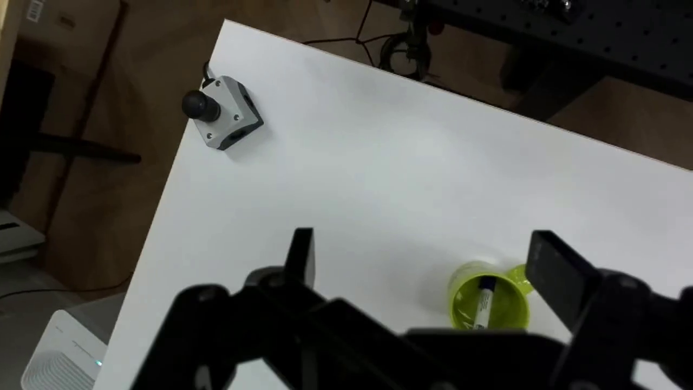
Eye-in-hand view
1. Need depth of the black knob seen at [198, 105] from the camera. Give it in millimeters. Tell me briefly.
Depth: 528 mm.
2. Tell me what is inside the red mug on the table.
The mug is lime green, not red, and it holds a marker-like pen.
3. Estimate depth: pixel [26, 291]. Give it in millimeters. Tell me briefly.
1494 mm from the camera.
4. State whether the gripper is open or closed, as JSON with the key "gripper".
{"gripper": "open"}
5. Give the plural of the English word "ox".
Oxen
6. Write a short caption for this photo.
Robot gripper above a white table with a mug
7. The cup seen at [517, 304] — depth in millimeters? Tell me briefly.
Estimated at 468 mm.
